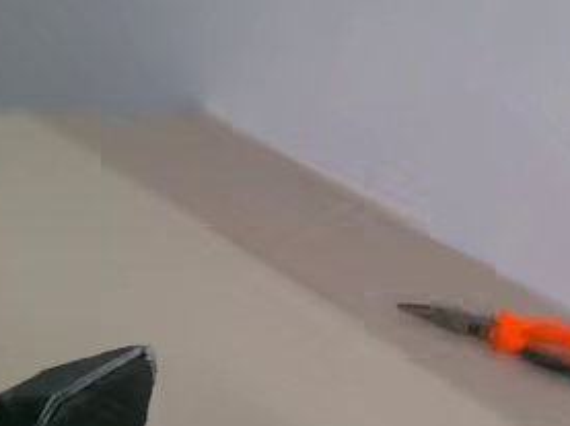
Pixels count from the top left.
Input: Determine the additional camera distance of the spot at pixel (400, 208) over the spot at pixel (443, 406).
A: 26.3 centimeters B: 14.1 centimeters
Output: A: 26.3 centimeters
Input: How far does the camera sit from the spot at pixel (466, 112)?
A: 102.1 centimeters B: 69.3 centimeters
Output: B: 69.3 centimeters
Input: The spot at pixel (143, 377) is how far from the camera?
A: 4.7 centimeters B: 1.1 centimeters C: 2.3 centimeters D: 9.8 centimeters
Output: D: 9.8 centimeters
